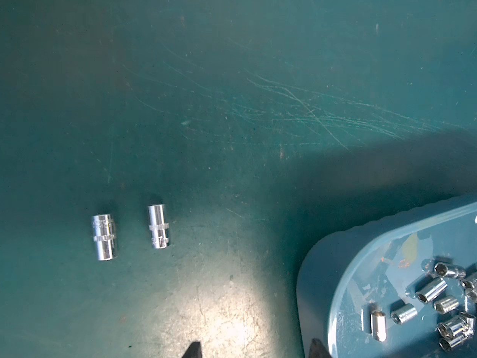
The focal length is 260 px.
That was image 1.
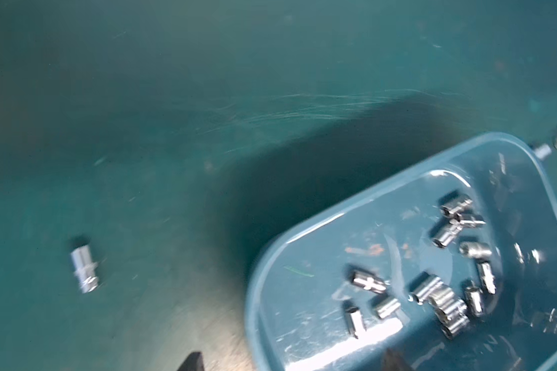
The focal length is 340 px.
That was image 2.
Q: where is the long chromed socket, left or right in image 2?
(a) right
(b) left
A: (b)
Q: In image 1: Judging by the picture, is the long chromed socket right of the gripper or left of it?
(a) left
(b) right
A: (a)
